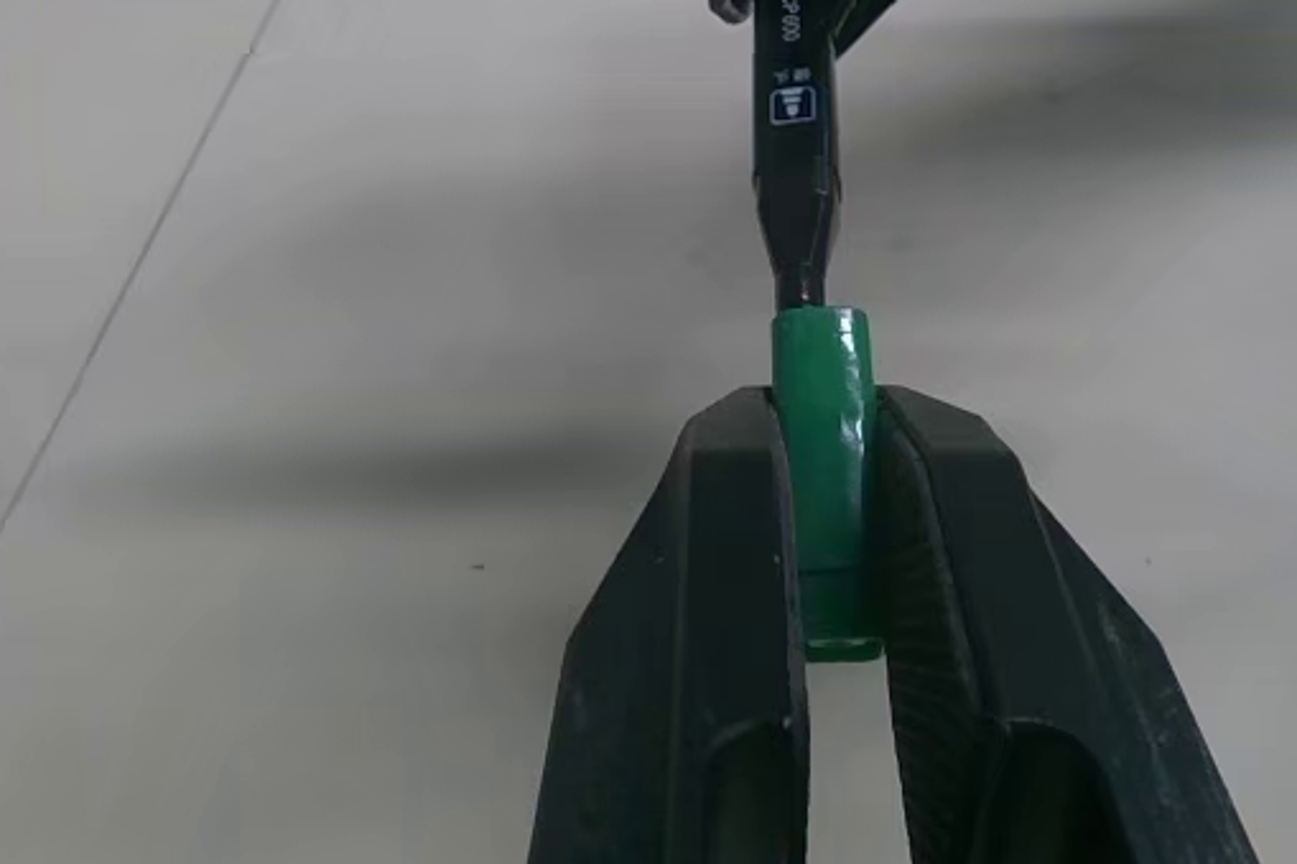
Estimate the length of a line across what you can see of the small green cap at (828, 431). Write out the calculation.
Physical span ≈ 3.4 cm
Edges: (818, 305), (847, 658)
Span in the image = √((847 − 818)² + (658 − 305)²) = 354 px
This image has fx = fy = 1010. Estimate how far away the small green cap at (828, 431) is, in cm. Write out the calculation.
Depth = focal length × physical span ÷ span in the image = 1010 × 3.4 ÷ 354 = 9.7 cm
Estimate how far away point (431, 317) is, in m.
0.225
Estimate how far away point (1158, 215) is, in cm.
22.6
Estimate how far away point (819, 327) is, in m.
0.100
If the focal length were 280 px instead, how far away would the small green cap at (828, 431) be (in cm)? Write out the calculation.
Depth = focal length × physical span ÷ span in the image = 280 × 3.4 ÷ 354 = 2.7 cm
